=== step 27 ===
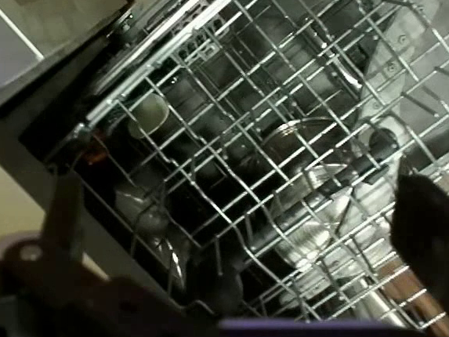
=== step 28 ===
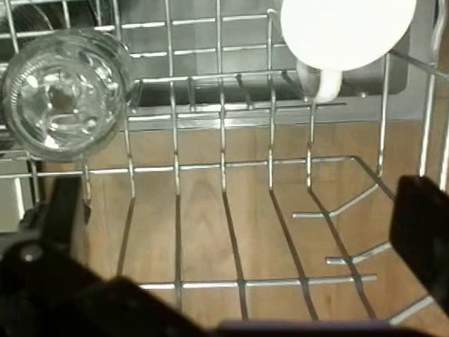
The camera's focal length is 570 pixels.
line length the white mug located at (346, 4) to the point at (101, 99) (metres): 0.159
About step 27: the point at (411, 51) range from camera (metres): 0.641
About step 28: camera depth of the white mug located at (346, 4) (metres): 0.358
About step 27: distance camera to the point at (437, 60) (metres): 0.635
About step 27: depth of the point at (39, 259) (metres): 0.110
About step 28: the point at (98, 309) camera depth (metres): 0.090
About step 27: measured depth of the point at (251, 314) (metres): 0.686
